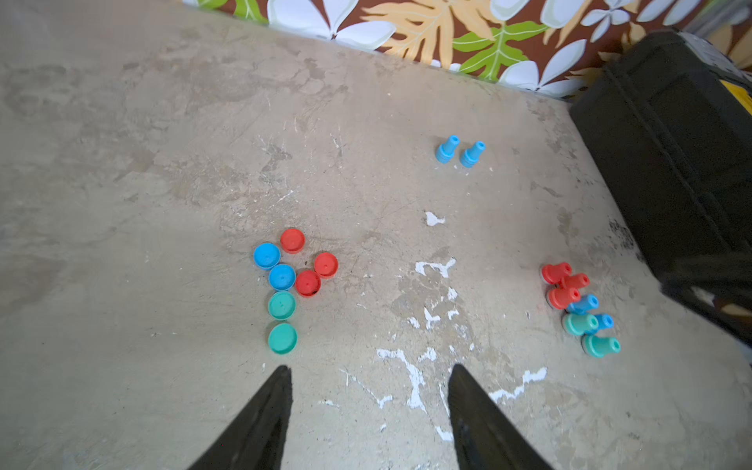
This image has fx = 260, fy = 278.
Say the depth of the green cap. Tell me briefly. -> Approximately 249 mm.
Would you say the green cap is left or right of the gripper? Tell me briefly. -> My answer: left.
